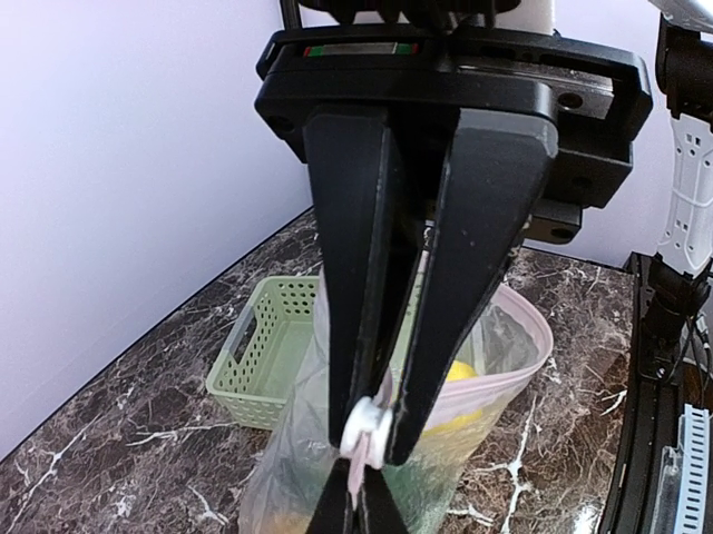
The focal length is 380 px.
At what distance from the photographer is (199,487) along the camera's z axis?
365mm

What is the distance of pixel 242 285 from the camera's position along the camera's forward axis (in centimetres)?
68.2

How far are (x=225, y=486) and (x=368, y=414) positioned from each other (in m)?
0.382

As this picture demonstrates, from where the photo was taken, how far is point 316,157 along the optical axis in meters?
0.080

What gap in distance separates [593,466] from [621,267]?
0.464m

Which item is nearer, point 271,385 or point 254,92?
point 271,385

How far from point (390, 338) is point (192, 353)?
1.752ft

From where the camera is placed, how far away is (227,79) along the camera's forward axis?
652mm

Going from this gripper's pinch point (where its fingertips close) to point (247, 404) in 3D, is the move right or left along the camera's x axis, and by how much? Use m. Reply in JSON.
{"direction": "left", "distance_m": 0.109}

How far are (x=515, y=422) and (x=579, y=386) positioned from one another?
0.103m

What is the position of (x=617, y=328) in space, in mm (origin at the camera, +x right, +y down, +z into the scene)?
(394, 88, 456)

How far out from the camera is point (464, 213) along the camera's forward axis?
6.8cm

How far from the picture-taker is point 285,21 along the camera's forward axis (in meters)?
0.715

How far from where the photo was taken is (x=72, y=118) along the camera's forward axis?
1.432 feet

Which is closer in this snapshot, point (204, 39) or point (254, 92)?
point (204, 39)

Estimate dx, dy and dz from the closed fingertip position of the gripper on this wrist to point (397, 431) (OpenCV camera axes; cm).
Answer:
(0.9, -1.8, -1.3)

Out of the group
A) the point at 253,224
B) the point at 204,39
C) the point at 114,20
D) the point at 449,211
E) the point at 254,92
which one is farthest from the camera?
the point at 253,224

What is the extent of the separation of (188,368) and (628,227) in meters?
0.795

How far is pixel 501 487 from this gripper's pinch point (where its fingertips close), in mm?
326

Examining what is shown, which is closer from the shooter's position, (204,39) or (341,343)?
(341,343)

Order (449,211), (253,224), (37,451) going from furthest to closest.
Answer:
(253,224)
(37,451)
(449,211)

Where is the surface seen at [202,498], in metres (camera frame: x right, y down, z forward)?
(-0.162, 0.259, 0.354)

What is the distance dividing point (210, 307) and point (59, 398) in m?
0.325

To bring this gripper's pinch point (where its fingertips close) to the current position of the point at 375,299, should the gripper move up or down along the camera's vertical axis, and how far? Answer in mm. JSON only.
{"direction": "up", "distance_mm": 47}

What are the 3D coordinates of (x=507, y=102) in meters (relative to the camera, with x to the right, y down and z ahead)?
(0.031, -0.032, 0.064)

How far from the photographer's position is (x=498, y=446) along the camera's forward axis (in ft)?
1.192

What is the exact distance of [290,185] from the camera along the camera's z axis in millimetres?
870
